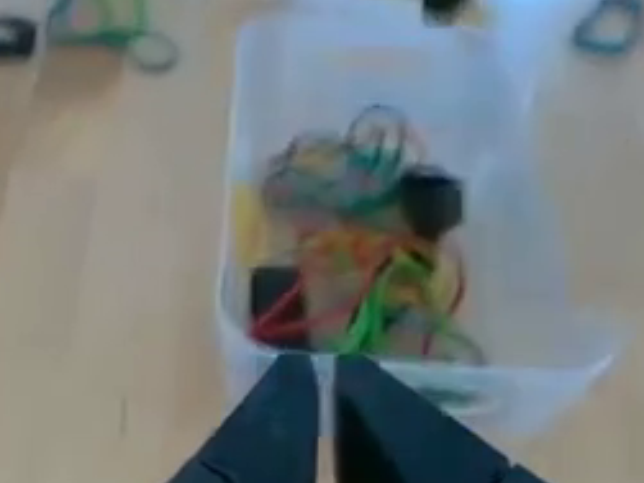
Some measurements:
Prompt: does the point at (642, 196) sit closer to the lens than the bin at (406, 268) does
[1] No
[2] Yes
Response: [1]

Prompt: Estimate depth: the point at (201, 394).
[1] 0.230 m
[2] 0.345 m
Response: [2]

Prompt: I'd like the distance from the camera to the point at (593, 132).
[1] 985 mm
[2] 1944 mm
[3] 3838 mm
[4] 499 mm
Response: [4]

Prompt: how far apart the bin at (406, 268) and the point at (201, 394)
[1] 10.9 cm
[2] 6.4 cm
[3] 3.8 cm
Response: [1]

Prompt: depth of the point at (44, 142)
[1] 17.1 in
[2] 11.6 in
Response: [1]

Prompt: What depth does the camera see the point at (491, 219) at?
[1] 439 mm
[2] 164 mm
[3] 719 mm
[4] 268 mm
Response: [1]

